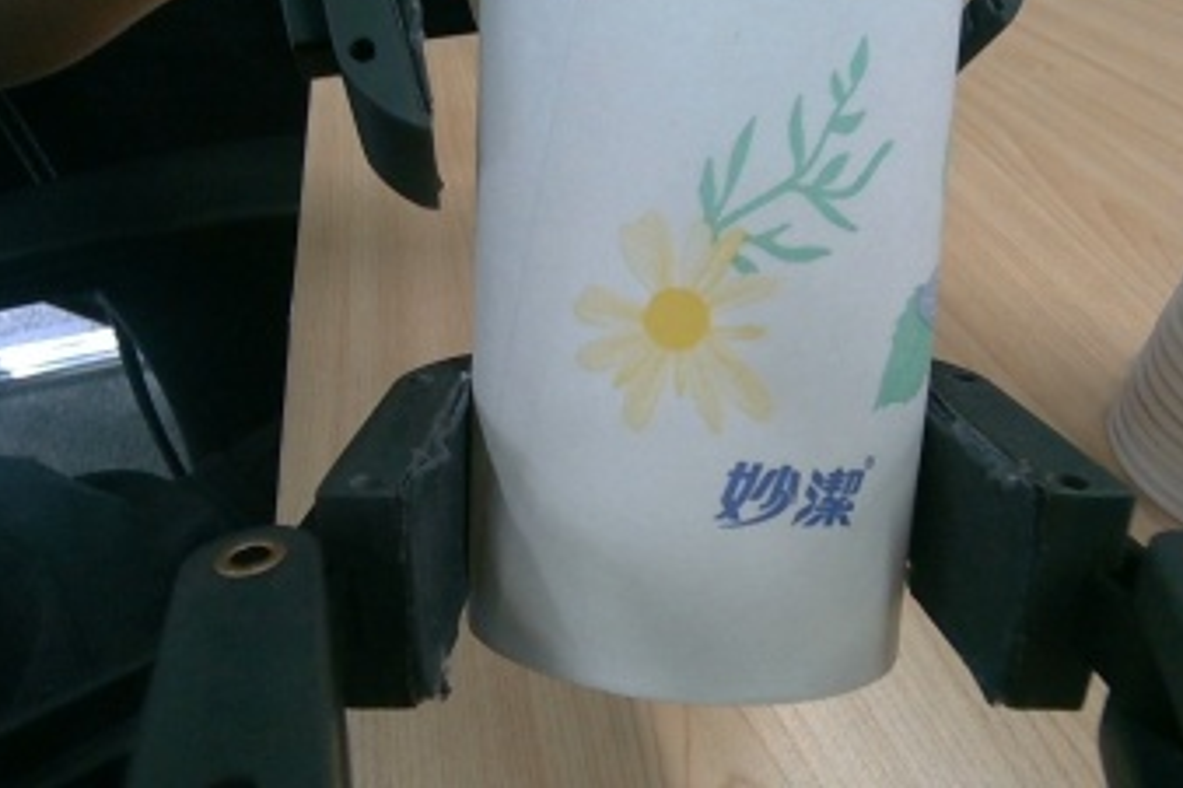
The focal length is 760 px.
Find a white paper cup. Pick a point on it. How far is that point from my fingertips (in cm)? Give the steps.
Where the fingertips would meet: at (674, 411), depth ≈ 11.2 cm
White paper cup: at (715, 85), depth ≈ 6.7 cm
Forward = object depth - fingertip depth = 6.7 - 11.2 = -4.5 cm
Right of the fingertips ≈ 0.0 cm
Down from the fingertips ≈ -3.1 cm
Total distance = sqrt(forward^2 + right^2 + down^2) = sqrt((-4.5)^2 + 0.0^2 + (-3.1)^2) = 5.5 cm
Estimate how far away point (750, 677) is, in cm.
7.6
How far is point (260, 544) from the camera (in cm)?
6.6
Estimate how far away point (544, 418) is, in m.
0.077
